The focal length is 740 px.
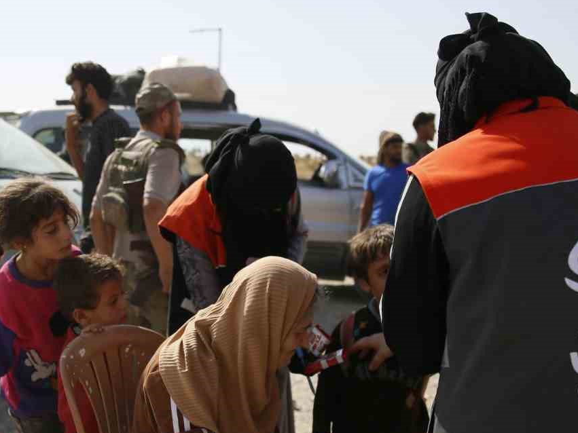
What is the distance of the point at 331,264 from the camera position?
28.6 ft

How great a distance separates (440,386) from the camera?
1524 mm

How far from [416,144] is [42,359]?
481cm

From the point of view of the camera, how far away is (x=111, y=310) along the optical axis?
8.67 feet

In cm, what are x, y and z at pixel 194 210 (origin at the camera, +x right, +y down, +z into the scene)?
(-37, -2, 284)

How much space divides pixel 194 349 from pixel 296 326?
0.95 feet

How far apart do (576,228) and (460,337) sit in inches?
12.1

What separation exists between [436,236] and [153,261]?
8.95 ft

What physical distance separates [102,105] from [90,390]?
2.81m

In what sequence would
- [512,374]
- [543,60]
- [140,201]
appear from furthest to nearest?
[140,201] > [543,60] > [512,374]

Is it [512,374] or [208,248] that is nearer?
[512,374]

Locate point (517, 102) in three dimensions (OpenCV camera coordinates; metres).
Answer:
(0.51, -0.25, 1.66)

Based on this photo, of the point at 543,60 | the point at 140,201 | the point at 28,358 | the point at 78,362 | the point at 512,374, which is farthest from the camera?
the point at 140,201

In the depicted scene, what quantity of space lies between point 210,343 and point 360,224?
5089 mm

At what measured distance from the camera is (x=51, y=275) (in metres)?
2.74

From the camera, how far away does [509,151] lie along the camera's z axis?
1506mm

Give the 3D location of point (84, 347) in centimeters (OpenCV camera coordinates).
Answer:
(-63, 41, 225)

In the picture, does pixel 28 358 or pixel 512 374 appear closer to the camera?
pixel 512 374

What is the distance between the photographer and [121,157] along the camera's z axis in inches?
158

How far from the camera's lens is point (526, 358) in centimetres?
139

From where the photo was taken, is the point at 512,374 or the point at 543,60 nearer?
the point at 512,374

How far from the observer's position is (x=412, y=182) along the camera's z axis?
1.58 m

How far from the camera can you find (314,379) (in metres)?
5.67
